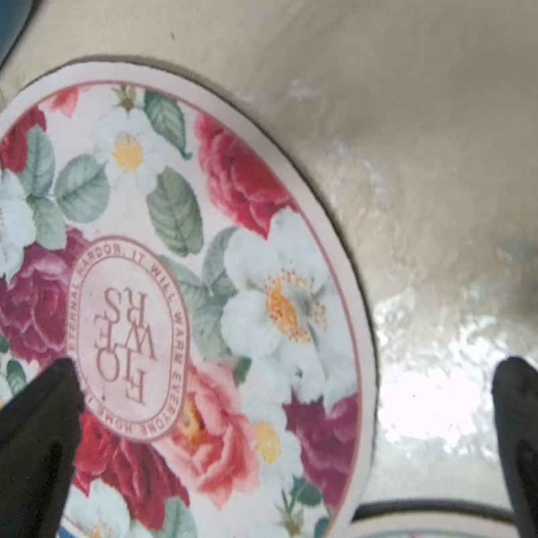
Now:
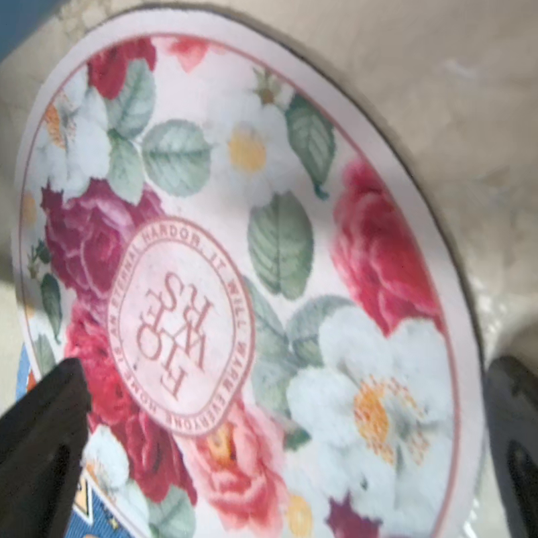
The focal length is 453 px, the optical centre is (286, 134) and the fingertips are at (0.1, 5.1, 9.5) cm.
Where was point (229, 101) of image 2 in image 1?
[105, 122]
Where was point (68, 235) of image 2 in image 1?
[18, 312]
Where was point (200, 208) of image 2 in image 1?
[112, 220]
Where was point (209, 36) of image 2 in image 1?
[76, 82]
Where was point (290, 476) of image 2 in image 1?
[248, 408]
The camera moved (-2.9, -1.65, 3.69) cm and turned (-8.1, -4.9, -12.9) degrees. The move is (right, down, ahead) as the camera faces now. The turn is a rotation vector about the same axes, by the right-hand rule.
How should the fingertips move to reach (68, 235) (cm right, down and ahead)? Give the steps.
Same point in image 1: (18, 312)
Lens distortion: small, but non-square pixels can throw off triangulation
Depth by eye ≈ 17.3 cm
Right of the camera ≈ -8.4 cm
Down from the camera ≈ 3.6 cm
From the fingertips = (right, down, depth) − fingertips = (-8.4, 3.6, 17.3) − (0.1, 5.1, 9.5) = (-8.5, -1.5, 7.8) cm
If I closed now, would that point be between the fingertips? no
